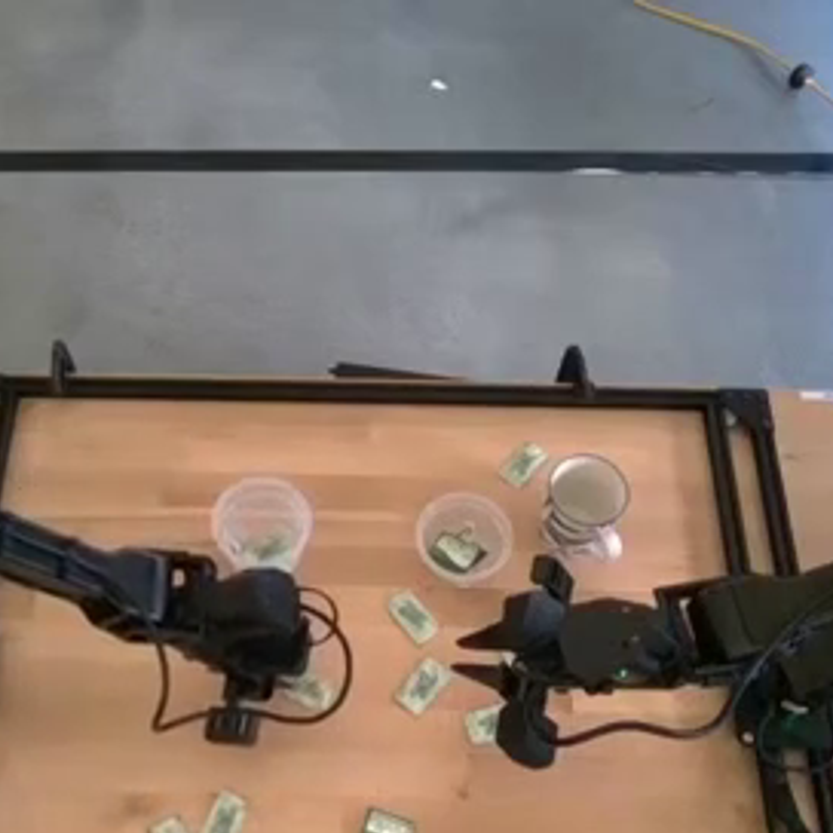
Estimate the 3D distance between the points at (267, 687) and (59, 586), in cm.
27.2
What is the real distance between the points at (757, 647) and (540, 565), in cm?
20.5
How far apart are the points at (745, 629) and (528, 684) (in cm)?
18.5
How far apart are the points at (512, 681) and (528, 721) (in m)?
0.048
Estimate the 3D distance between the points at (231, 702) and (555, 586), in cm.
33.1
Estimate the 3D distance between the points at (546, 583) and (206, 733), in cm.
35.7
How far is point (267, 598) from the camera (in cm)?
84.8
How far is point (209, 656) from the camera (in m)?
0.917
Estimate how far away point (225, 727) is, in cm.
94.4
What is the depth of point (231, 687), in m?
0.967
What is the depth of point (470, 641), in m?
0.912
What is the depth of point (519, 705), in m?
0.819
